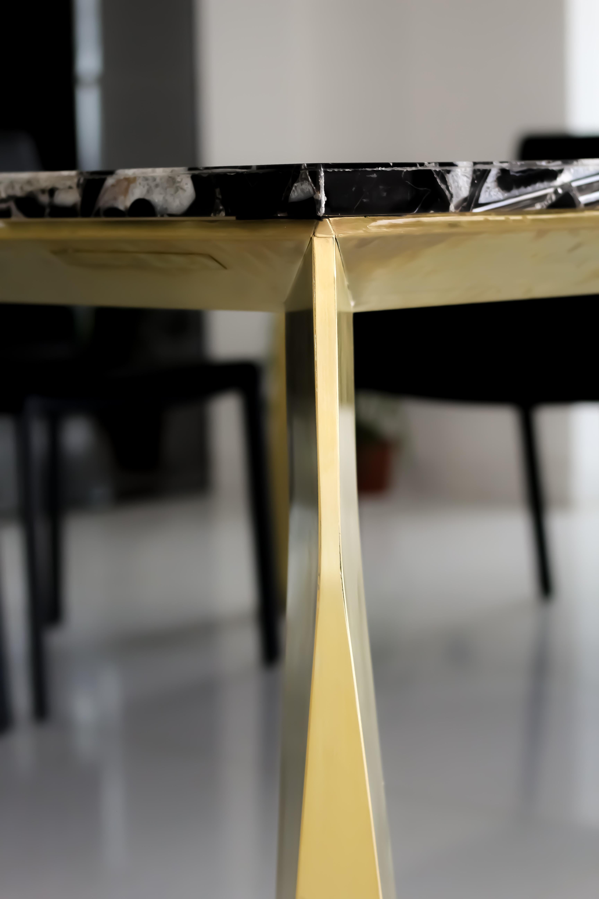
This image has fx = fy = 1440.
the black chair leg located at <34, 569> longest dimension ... 0.45 m
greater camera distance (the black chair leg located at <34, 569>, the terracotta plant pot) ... the terracotta plant pot
